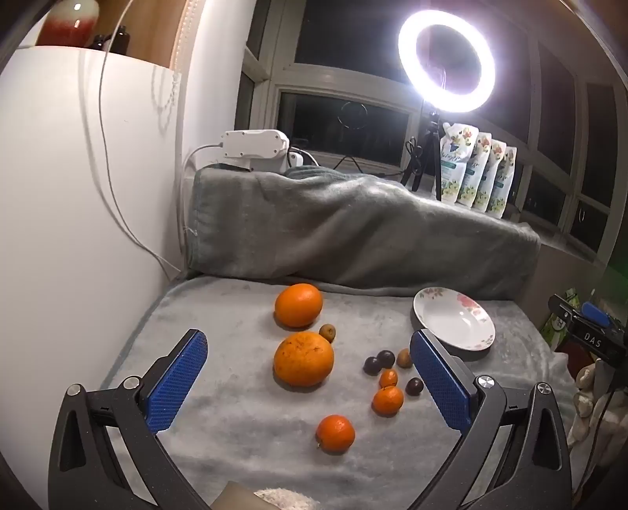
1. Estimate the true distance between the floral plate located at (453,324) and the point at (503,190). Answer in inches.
The distance is about 18.2 inches.
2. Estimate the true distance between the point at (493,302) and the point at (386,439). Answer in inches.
The distance is about 18.6 inches.
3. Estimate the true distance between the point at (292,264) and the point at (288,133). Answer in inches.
The distance is about 35.4 inches.
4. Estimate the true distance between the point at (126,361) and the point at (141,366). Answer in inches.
The distance is about 1.1 inches.
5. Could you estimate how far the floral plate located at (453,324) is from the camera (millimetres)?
Depth: 391 millimetres.
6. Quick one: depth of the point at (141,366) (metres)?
Somewhere near 0.237 metres.
